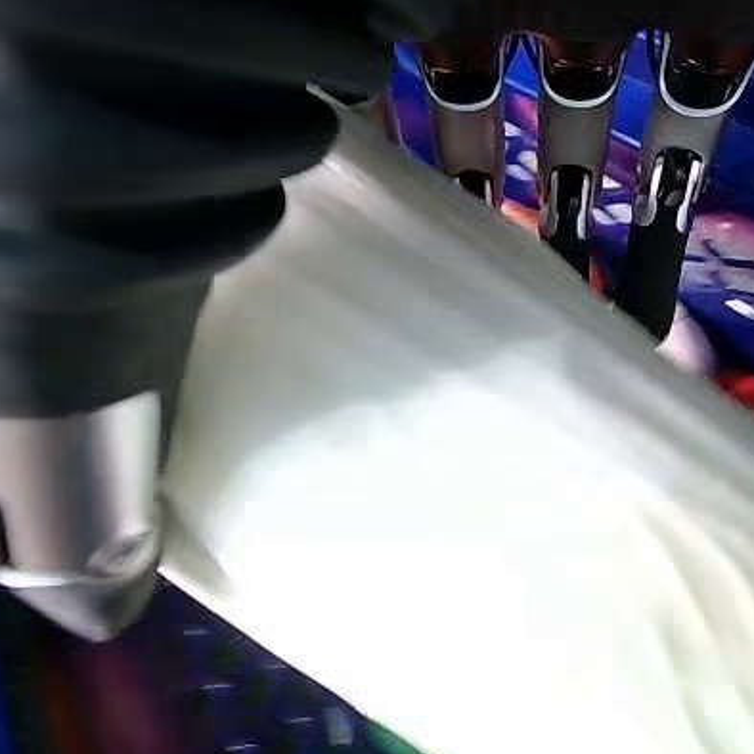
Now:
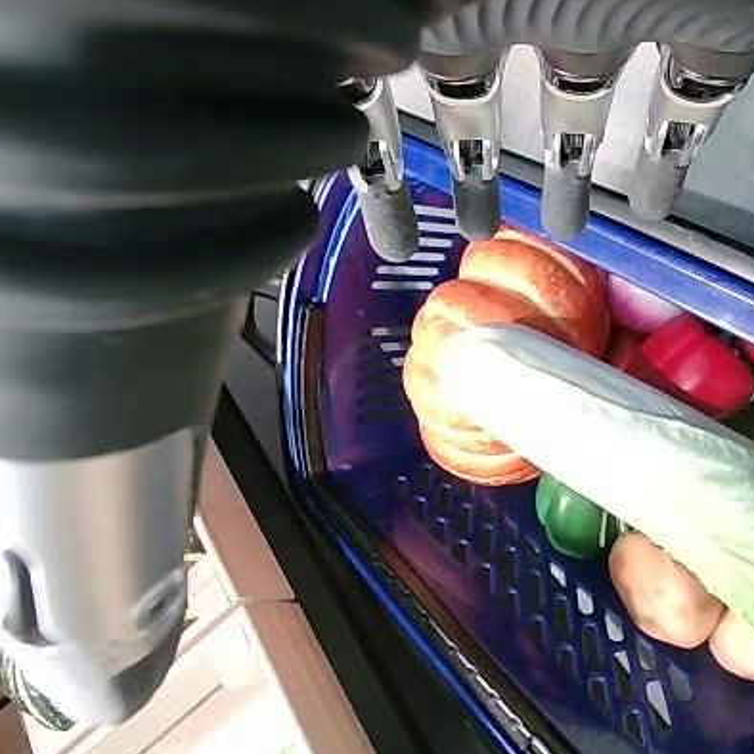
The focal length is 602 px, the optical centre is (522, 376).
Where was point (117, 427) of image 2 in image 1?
on the gripper
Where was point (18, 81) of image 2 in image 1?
on the gripper
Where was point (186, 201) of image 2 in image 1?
on the gripper
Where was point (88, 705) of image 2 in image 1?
on the gripper
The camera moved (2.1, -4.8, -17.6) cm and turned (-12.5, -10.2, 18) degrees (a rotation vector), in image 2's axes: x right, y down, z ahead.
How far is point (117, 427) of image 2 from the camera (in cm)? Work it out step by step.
Match in image 1: it moves with the camera, so can't triangulate
Estimated depth ~ 5.6 cm
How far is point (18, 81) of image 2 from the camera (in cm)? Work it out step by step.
Match in image 1: it moves with the camera, so can't triangulate
Estimated depth ~ 4.1 cm
